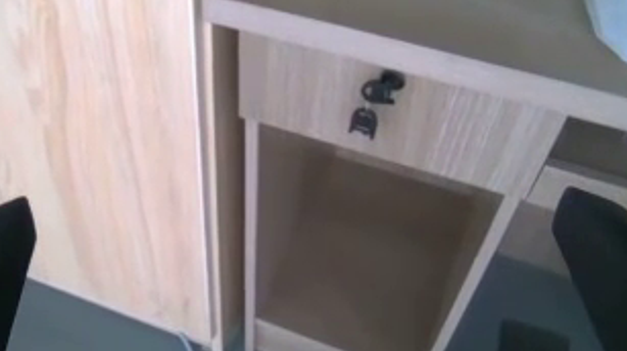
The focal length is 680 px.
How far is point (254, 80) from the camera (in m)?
0.654
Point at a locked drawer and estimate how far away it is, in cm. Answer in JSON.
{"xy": [429, 127], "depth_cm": 62.1}
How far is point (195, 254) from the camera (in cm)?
89.0
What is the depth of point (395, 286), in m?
1.073
